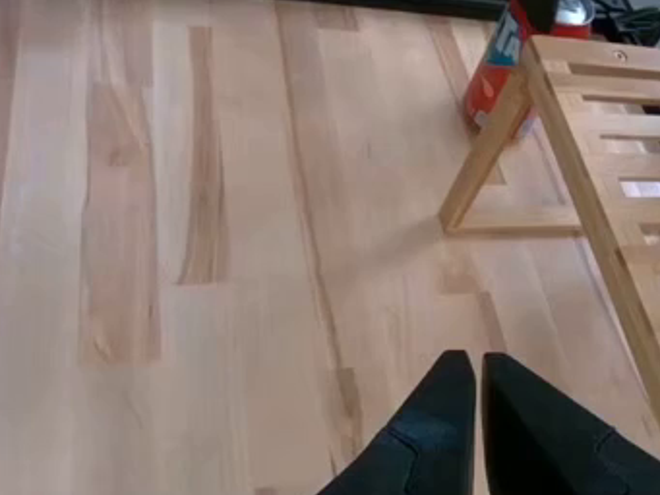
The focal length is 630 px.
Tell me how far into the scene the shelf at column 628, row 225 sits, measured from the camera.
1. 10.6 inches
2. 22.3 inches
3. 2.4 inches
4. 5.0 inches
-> 1
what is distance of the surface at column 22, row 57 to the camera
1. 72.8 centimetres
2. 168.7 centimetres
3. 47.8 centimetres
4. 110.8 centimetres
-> 3
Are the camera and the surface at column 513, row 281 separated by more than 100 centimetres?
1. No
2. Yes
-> 1
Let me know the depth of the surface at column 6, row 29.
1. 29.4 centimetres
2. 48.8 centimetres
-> 2
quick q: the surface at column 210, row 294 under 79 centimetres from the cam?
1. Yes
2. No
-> 1
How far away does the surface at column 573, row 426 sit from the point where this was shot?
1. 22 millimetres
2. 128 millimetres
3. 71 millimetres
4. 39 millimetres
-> 3
